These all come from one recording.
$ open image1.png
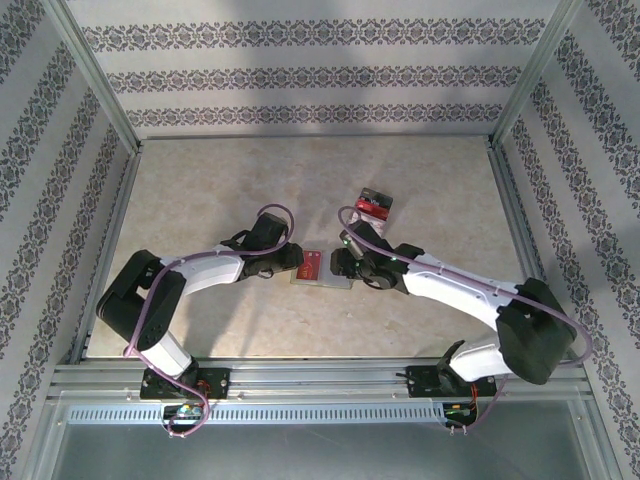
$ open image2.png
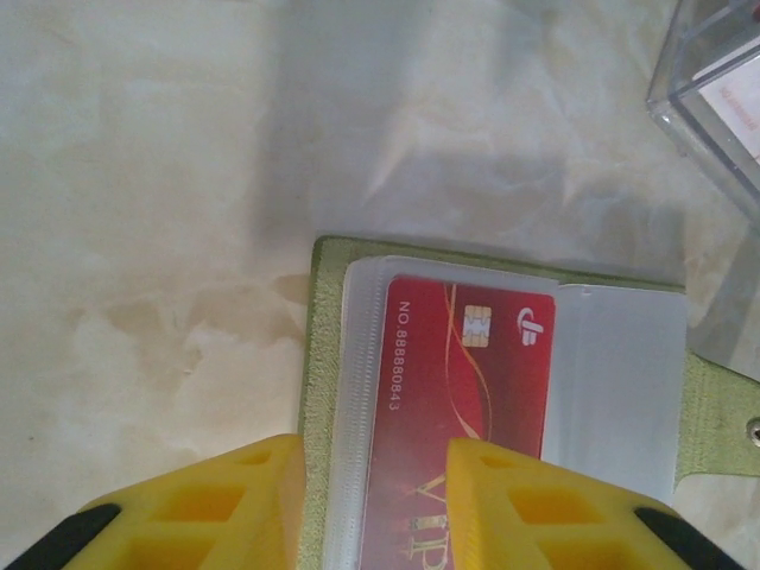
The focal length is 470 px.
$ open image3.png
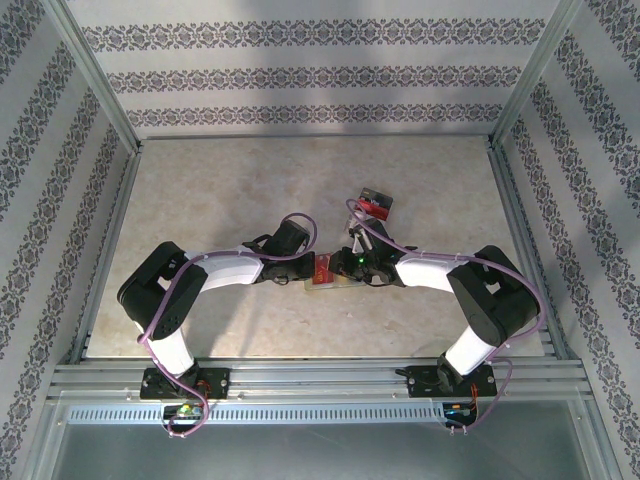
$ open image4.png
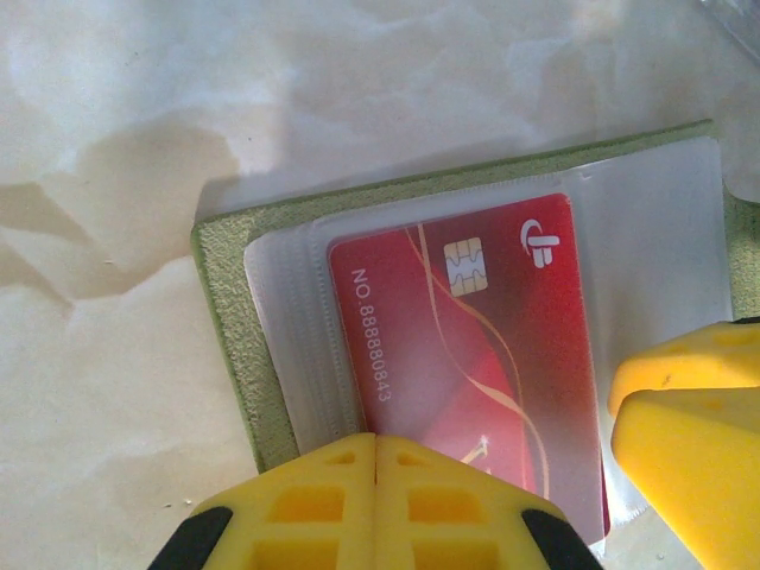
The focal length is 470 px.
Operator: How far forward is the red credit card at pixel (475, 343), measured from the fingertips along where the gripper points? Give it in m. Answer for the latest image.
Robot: 0.013 meters.
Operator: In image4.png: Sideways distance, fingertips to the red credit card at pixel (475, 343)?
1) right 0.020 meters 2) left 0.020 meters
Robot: 1
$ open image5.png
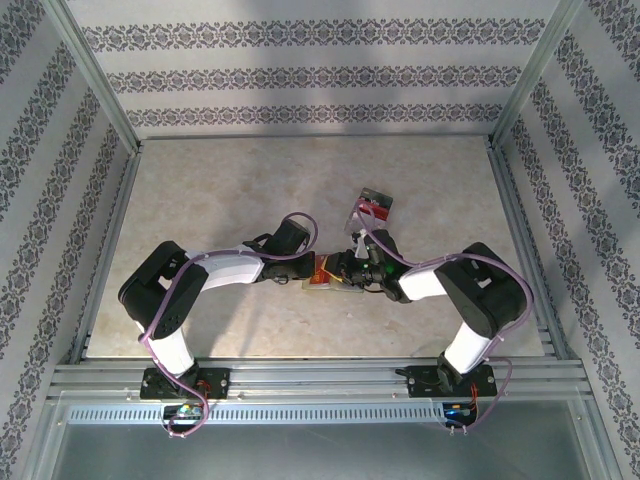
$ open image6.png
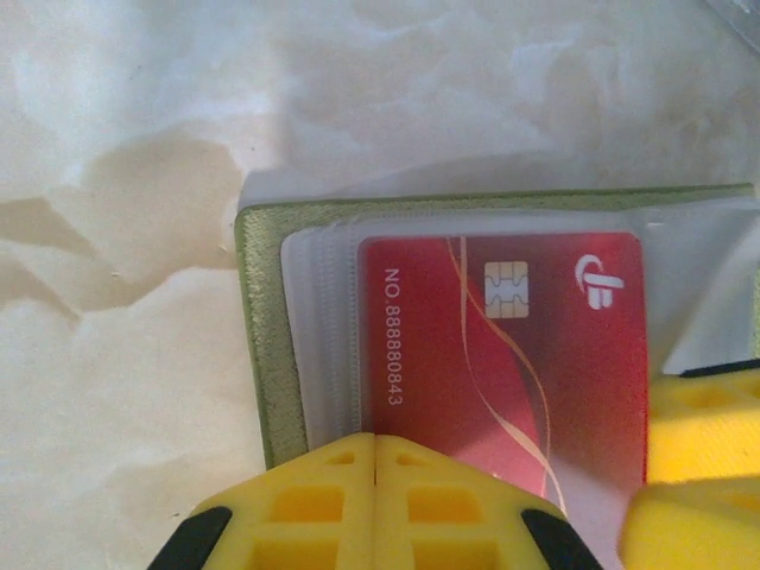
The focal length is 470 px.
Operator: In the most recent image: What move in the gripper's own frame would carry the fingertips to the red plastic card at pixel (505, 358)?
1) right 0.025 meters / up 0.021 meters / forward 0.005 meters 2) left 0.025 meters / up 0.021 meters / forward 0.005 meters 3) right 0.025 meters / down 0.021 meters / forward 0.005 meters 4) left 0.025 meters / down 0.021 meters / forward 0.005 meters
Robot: 1
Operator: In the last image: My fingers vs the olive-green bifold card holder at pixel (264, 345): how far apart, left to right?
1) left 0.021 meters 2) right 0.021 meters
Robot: 1
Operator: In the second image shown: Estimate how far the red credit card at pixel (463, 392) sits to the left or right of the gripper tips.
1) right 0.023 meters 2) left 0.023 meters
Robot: 1
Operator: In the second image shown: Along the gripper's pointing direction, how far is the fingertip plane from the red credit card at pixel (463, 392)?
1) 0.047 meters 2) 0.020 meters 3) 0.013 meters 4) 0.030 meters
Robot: 4
